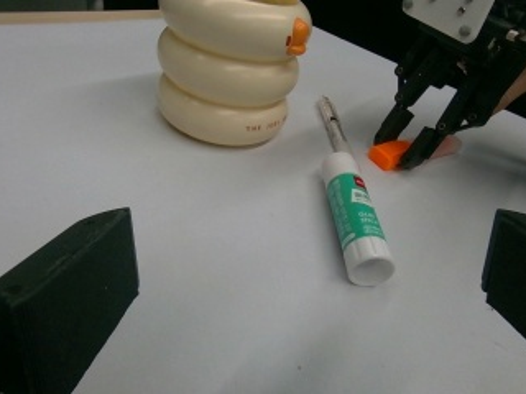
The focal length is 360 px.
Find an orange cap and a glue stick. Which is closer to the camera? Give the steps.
Orange cap: at (388, 153), depth ≈ 29.9 cm
Glue stick: at (357, 217), depth ≈ 20.2 cm
Compare the depths: 20.2 < 29.9
Closer: glue stick
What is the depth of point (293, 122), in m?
0.327
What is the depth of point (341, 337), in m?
0.171
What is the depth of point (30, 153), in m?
0.213
